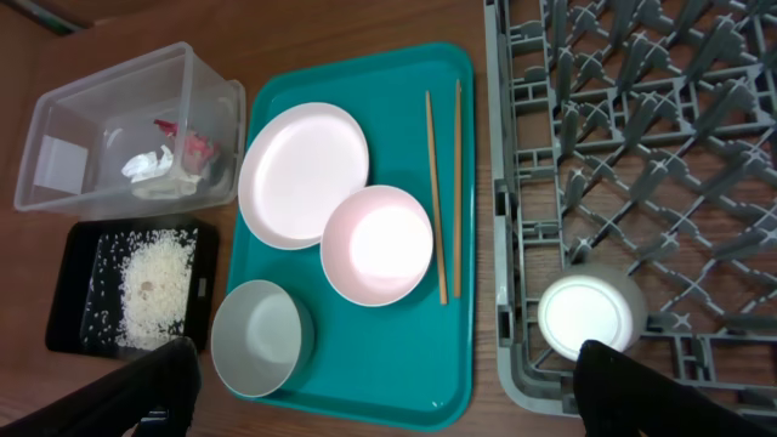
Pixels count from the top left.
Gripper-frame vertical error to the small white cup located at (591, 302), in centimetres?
Move the gripper 8.3 cm down.
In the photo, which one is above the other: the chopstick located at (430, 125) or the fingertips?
In the photo, the chopstick located at (430, 125) is above the fingertips.
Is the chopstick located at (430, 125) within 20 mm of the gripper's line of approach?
No.
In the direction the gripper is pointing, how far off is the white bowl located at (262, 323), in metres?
Roughly 0.300 m.
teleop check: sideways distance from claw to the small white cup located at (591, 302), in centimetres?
Around 13.1 cm right.
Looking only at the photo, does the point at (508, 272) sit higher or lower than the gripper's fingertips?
The point at (508, 272) is higher in the photo.
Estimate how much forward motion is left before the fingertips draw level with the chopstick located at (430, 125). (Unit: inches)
About 14.6 in along the axis.
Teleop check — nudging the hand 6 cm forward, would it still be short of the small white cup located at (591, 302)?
Yes.
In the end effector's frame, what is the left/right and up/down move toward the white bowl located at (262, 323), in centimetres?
Move the gripper 14.7 cm left and 23.8 cm down.
